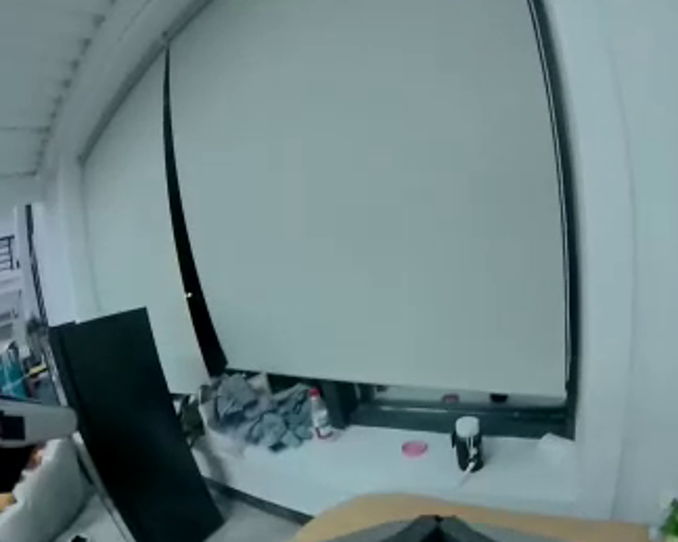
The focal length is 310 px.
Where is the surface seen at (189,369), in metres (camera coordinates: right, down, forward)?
(-0.898, 0.524, 1.817)

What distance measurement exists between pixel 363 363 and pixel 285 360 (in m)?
0.445

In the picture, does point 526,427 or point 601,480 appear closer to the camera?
point 601,480

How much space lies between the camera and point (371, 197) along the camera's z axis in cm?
99.3

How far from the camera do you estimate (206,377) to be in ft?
5.622

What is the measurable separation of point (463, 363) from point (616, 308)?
17.57 inches

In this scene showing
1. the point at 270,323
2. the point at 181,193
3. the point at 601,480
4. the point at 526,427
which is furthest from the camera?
the point at 181,193

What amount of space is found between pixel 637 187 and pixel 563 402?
2.715 feet

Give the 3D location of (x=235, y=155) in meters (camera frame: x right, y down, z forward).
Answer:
(-0.456, -0.503, 1.450)

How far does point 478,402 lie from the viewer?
3.547 ft

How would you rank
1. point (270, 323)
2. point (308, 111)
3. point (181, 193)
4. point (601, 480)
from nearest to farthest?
point (601, 480)
point (308, 111)
point (270, 323)
point (181, 193)

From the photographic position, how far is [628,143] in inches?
17.35

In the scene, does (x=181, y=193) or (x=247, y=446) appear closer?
(x=247, y=446)

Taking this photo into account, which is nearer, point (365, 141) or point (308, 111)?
point (365, 141)

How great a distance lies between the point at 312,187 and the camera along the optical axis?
1.155m

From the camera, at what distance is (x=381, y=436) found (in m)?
1.091

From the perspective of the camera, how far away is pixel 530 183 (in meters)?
0.686

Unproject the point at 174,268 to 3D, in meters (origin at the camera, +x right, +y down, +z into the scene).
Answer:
(-0.894, -0.041, 1.773)

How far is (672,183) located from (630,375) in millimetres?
396

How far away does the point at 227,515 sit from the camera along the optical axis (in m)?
1.320

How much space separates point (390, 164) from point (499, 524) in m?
0.978

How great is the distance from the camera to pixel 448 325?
32.96 inches

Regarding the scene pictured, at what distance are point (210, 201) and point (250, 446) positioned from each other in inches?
44.94
